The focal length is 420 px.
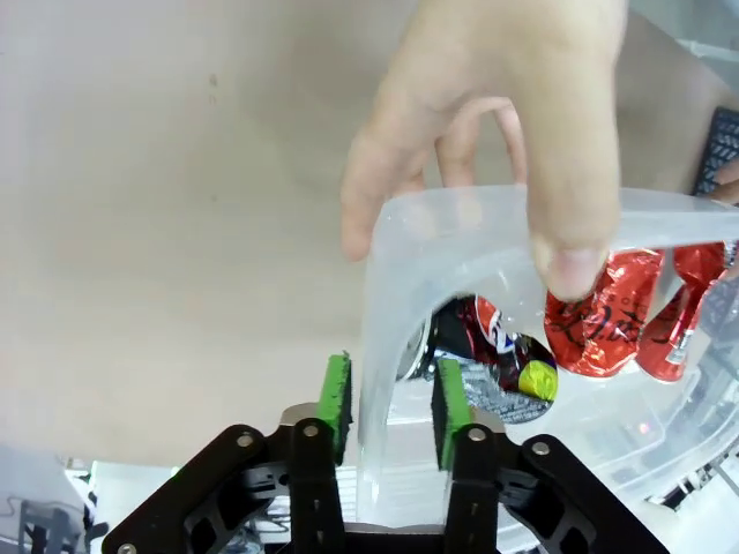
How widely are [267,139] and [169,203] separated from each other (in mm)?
93

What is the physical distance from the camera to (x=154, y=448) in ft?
1.372

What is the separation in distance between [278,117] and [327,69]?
0.165ft

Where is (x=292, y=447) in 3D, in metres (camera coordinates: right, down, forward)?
(-0.020, 0.044, 0.105)

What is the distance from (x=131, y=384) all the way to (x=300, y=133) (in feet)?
0.974

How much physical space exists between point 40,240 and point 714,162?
733 mm

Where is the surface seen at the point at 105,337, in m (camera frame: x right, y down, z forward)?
(-0.248, 0.051, 0.338)

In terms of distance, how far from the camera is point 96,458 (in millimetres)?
409

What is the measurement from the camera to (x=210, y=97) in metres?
0.268

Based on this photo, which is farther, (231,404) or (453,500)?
(231,404)

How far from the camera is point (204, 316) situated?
0.354 m

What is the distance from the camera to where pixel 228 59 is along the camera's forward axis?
25.8cm

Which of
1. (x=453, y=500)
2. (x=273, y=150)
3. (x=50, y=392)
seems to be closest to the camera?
(x=453, y=500)

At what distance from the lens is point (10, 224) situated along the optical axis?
0.865 ft

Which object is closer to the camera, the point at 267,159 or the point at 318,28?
the point at 318,28

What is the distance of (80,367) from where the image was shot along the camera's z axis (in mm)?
346

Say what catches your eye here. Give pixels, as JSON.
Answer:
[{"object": "black-and-silver can", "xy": [497, 357]}]

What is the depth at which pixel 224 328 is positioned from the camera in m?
0.364
